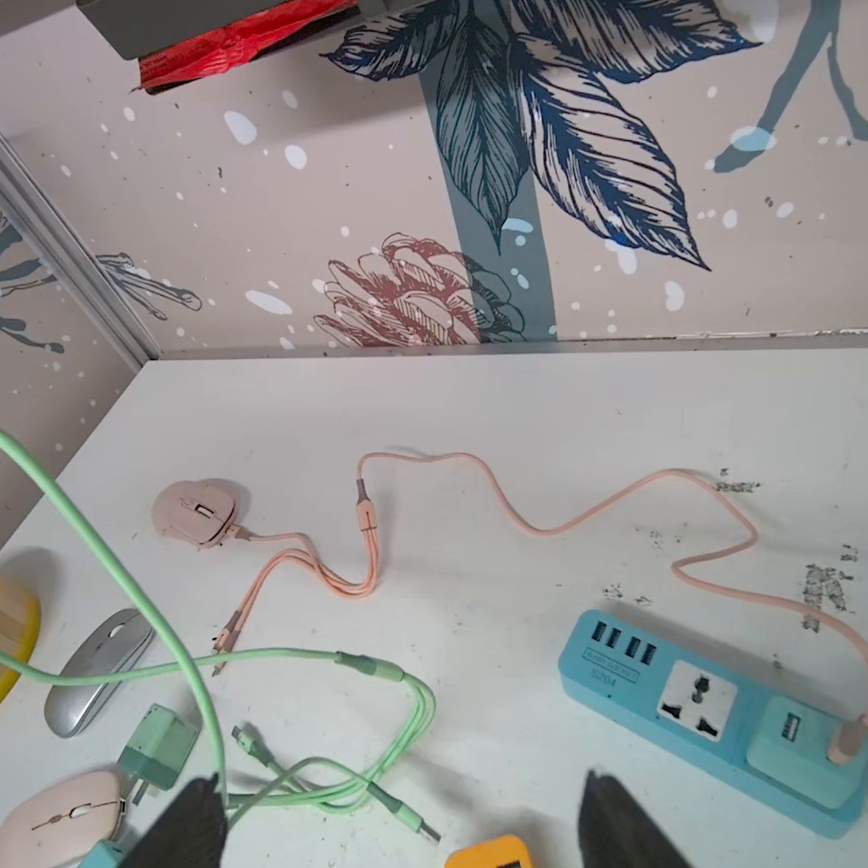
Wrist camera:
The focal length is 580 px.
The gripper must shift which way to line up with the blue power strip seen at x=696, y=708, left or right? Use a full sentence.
The lateral correction needed for the blue power strip seen at x=696, y=708 is to the right.

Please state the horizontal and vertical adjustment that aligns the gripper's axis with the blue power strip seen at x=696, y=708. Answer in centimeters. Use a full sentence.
To center the blue power strip seen at x=696, y=708 on the tool axis, the gripper moves 16.5 cm to the right and 16.7 cm down.

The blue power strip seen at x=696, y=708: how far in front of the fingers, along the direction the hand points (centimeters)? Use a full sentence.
The approach-axis offset between the TCP and the blue power strip seen at x=696, y=708 is 17.7 cm.

